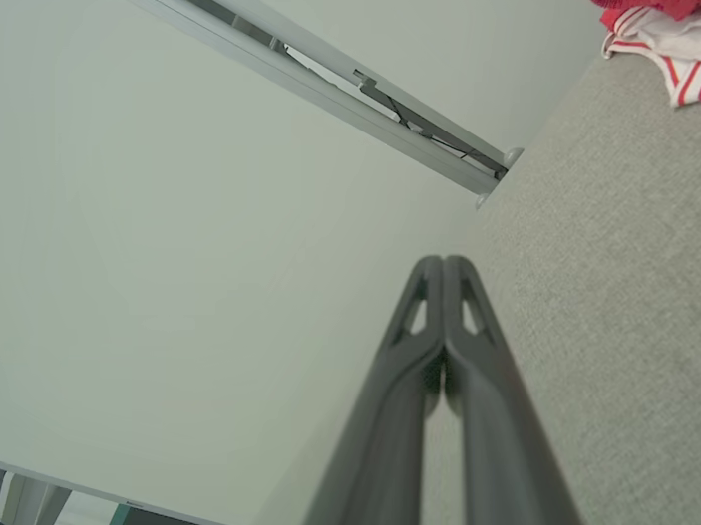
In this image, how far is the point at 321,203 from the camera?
796 mm

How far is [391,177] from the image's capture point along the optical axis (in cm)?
76.8

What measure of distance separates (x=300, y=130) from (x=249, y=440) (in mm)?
675

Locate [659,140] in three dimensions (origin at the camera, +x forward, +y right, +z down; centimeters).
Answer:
(21.9, 15.2, -6.2)

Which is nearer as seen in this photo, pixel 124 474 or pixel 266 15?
pixel 266 15

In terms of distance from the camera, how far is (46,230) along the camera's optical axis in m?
0.86

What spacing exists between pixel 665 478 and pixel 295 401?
915 millimetres

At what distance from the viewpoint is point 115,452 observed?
3.646ft

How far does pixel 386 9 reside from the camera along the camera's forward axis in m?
0.66

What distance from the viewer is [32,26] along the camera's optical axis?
710mm

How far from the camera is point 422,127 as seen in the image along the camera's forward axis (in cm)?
73.3

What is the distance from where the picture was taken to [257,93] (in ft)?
2.38

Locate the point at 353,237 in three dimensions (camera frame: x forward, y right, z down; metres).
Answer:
(0.821, 0.005, -0.042)

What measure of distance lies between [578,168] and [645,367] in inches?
6.02

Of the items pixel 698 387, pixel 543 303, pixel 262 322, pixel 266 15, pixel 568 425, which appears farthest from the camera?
pixel 262 322

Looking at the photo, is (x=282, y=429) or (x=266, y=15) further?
(x=282, y=429)

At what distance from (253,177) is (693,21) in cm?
65.3

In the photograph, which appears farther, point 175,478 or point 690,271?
point 175,478

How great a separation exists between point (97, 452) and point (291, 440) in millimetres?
408

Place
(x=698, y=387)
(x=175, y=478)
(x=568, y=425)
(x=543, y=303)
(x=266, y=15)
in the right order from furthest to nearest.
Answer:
(x=175, y=478) → (x=266, y=15) → (x=543, y=303) → (x=568, y=425) → (x=698, y=387)

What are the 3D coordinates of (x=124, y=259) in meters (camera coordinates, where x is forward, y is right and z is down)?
(0.873, -0.363, -0.003)

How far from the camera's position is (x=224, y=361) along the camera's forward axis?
0.97 m

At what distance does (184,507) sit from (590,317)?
1.24 m
